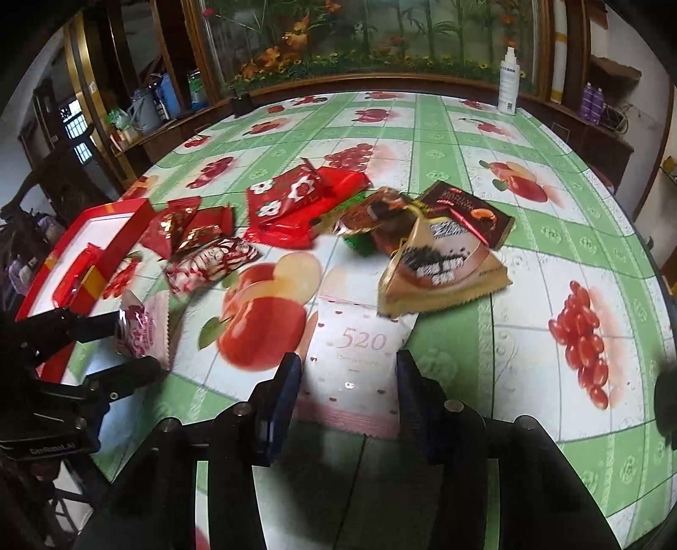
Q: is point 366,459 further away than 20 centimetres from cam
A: no
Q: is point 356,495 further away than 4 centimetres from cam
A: yes
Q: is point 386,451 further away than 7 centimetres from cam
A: yes
